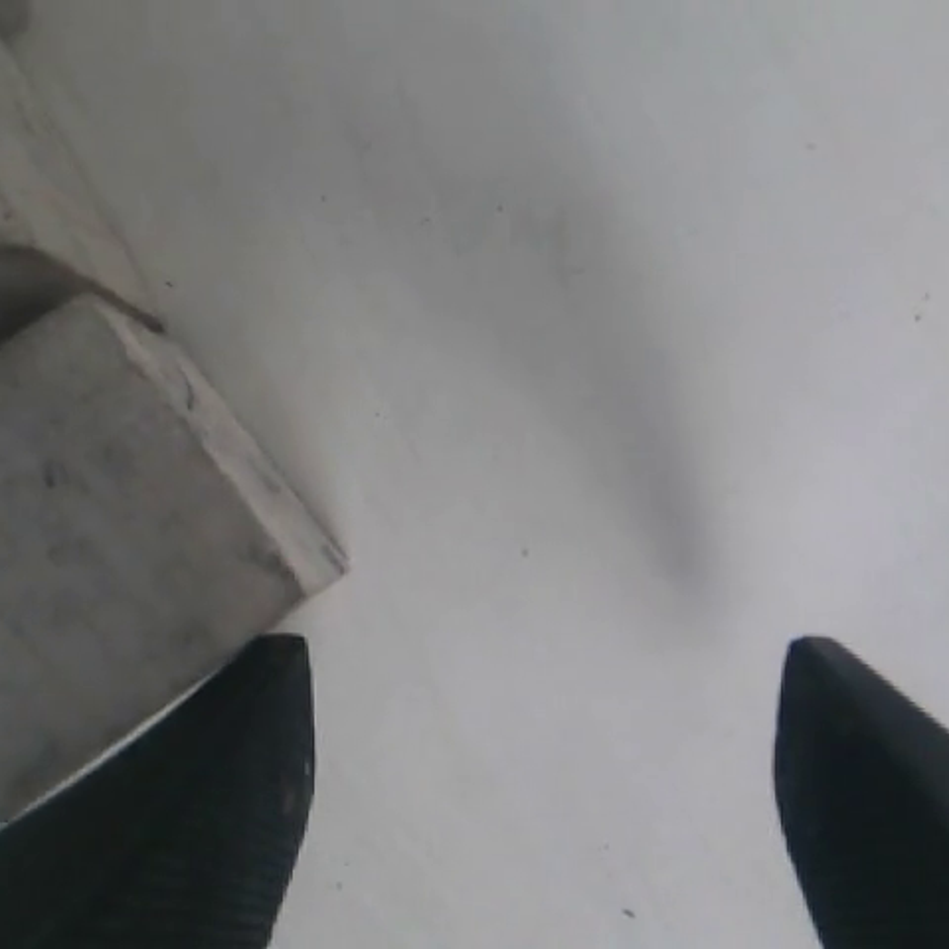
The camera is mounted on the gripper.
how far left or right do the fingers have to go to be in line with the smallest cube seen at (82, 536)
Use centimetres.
4.4 cm to the left
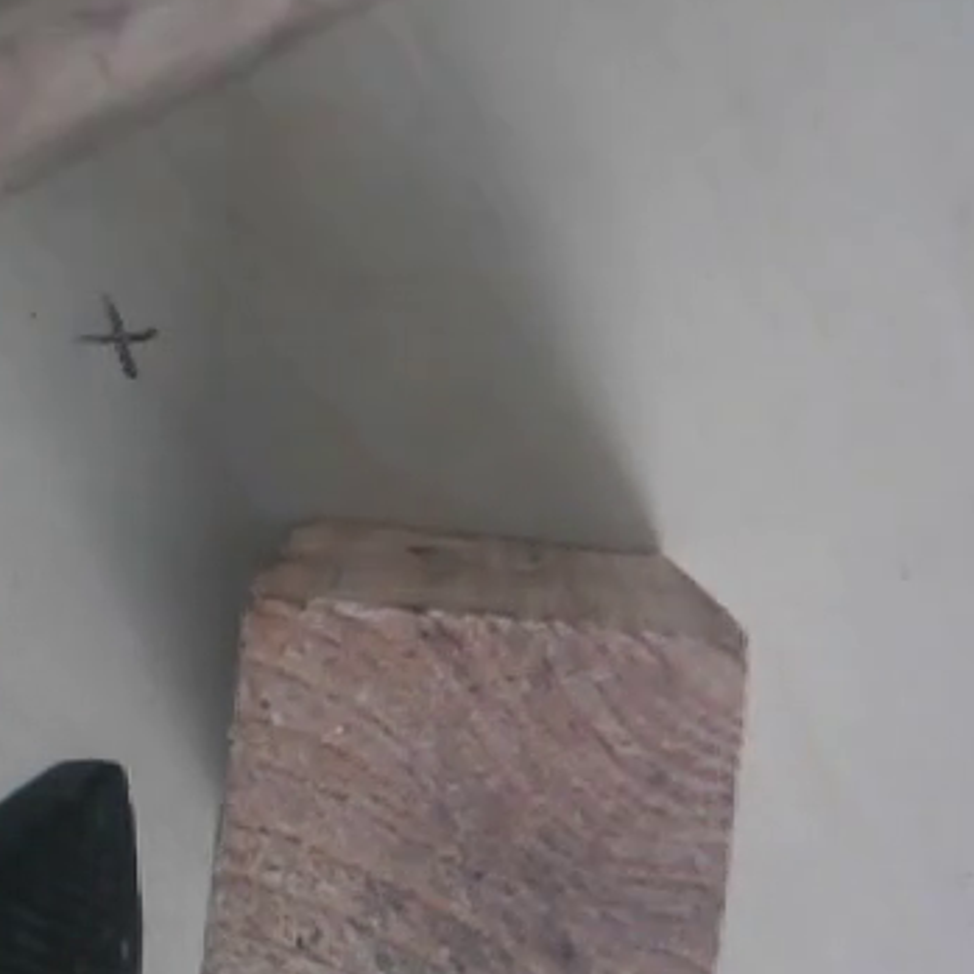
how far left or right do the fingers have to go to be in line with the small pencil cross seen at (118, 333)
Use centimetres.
5.6 cm to the left
